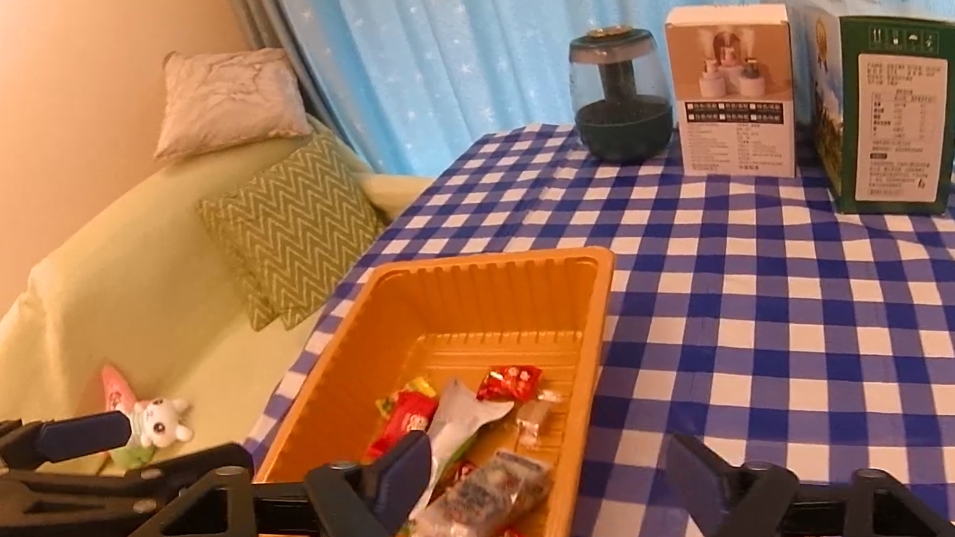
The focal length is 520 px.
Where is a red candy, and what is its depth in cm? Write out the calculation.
Position in the image: (508, 382)
Opposite edges: (480, 384), (539, 384)
Span in pixels = 539 - 480 = 59 px
Real span ≈ 4.5 cm
Distance = focal length · real span / span in pixels = 520 · 4.5 / 59 = 39.7 cm
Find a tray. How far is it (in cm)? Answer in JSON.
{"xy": [494, 259], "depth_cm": 41.8}
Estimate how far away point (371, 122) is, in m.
1.355
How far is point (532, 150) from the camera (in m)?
0.738
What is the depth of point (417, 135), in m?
1.294
